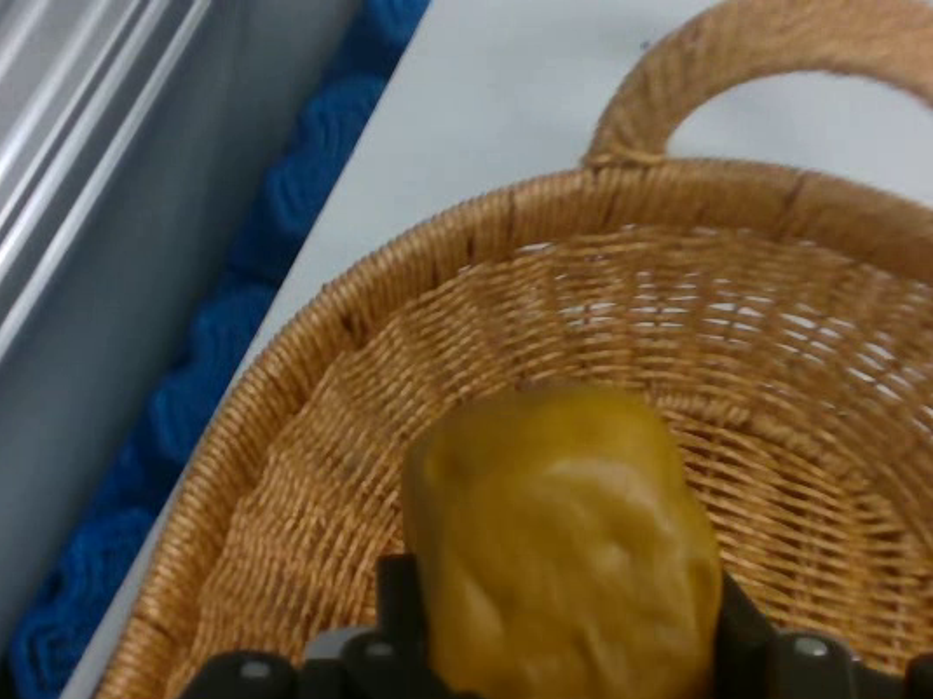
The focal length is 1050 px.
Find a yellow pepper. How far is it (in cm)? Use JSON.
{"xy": [562, 541], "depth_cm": 14.5}
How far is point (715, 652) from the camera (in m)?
0.150
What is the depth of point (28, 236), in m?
0.497
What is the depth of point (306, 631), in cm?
30.4
